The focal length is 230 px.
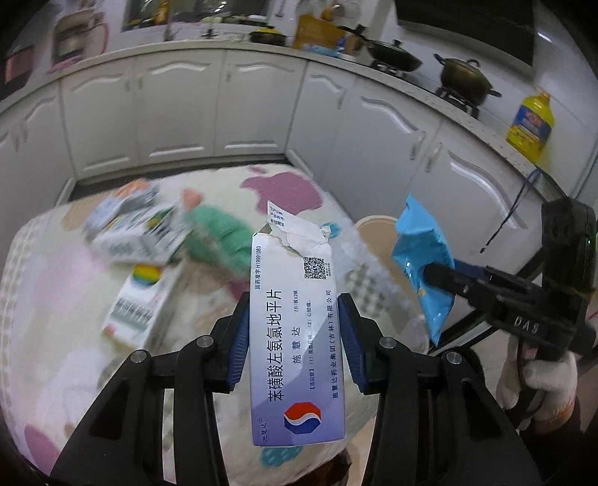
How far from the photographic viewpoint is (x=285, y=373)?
0.09 meters

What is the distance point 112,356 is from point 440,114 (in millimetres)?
848

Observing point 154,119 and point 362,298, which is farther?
point 154,119

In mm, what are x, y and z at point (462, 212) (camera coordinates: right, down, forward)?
(475, -92, 528)

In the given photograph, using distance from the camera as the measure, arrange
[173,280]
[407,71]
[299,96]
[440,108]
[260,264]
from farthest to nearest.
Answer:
[299,96], [407,71], [440,108], [173,280], [260,264]

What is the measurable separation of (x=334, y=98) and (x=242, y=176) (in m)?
0.82

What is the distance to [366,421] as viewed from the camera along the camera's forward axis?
19.7 centimetres

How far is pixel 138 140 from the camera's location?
0.95 metres

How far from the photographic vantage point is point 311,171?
1211mm

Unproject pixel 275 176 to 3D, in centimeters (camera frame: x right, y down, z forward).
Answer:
(-3.6, -12.1, 39.2)

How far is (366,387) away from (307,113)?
4.294 feet

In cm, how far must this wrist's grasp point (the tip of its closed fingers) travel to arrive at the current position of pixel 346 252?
18.9

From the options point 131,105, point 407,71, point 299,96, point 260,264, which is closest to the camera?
point 260,264

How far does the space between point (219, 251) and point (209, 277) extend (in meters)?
0.04

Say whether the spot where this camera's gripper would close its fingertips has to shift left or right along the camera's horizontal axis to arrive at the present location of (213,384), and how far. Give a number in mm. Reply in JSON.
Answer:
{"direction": "left", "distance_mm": 28}

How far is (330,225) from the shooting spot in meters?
0.33

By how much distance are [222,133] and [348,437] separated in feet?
4.58

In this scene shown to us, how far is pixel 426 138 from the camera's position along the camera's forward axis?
57.6 centimetres

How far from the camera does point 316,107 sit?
3.404 feet

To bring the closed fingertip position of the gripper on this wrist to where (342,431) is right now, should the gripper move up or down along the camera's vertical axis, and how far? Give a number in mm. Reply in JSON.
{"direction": "down", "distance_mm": 58}

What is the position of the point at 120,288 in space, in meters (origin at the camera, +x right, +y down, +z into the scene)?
(-0.190, 0.047, 0.194)

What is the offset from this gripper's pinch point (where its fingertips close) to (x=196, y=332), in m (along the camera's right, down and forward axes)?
(-0.093, 0.048, 0.060)

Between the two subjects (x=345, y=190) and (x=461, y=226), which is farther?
(x=345, y=190)

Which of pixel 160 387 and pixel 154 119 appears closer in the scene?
pixel 160 387

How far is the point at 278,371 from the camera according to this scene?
9.3 cm

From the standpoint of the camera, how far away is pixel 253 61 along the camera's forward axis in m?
0.90

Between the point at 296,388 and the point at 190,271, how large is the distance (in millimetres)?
188
